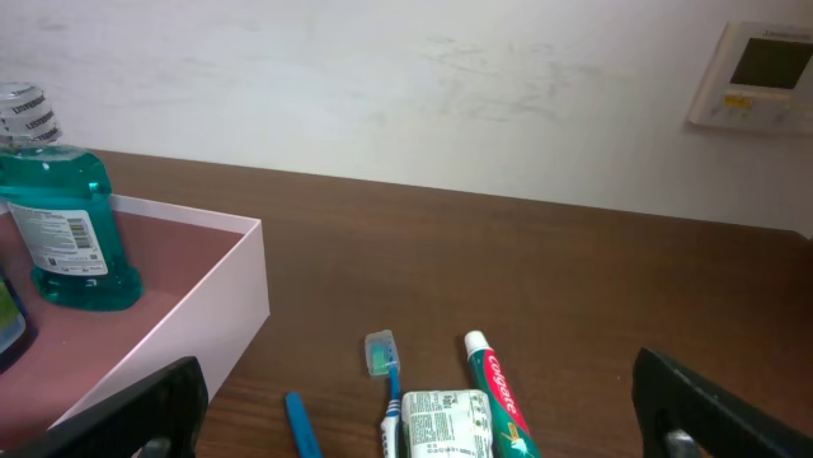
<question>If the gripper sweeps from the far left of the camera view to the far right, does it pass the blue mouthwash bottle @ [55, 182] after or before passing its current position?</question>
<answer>Before</answer>
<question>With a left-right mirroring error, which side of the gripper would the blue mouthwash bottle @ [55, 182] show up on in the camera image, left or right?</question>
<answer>Right</answer>
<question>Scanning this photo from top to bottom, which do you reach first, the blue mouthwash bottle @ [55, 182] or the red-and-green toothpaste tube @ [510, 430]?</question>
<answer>The blue mouthwash bottle</answer>
